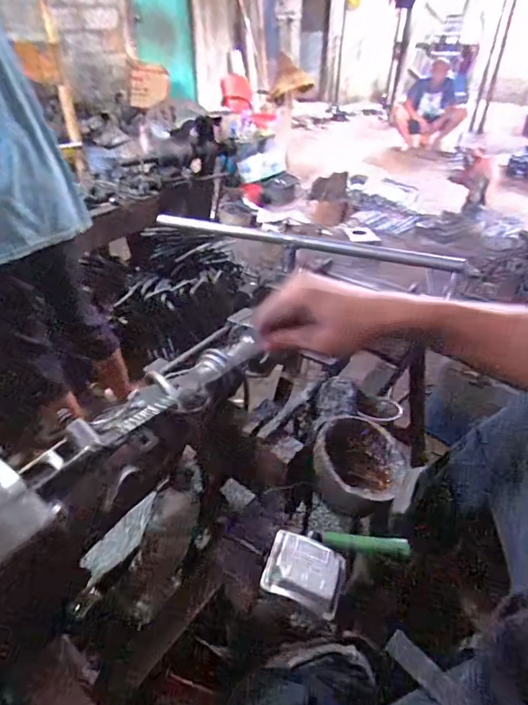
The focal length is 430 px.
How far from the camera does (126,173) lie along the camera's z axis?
5.651ft

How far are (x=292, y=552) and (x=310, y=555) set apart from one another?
21mm

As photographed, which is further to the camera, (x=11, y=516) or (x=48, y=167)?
(x=48, y=167)

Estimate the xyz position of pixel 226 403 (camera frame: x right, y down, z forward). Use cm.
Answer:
(-5.3, 7.1, 61.3)

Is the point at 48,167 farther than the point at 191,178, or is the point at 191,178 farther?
the point at 191,178

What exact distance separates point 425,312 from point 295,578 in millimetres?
326

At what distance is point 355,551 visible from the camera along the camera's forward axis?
1.831ft

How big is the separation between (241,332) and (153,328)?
3.711 ft

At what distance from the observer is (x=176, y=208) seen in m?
1.777

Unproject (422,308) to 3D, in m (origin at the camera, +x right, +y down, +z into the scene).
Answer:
(0.140, -0.040, 0.386)

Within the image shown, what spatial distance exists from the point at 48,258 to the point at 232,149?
957 mm

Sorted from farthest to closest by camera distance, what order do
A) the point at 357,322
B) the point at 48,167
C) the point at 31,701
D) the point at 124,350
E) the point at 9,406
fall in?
the point at 124,350 → the point at 9,406 → the point at 48,167 → the point at 31,701 → the point at 357,322

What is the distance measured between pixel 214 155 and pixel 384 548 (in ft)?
6.094

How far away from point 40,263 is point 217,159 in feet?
3.055

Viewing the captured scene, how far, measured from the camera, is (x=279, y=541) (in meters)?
0.536

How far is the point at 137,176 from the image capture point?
1717mm

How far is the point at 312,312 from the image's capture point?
0.376 metres

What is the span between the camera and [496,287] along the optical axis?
2287 mm

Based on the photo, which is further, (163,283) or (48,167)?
(163,283)

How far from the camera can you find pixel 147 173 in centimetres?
173.6

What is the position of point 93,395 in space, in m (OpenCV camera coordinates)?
(-0.654, 0.164, 1.653)

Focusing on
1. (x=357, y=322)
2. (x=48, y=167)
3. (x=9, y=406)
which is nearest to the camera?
(x=357, y=322)

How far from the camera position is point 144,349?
1745 mm
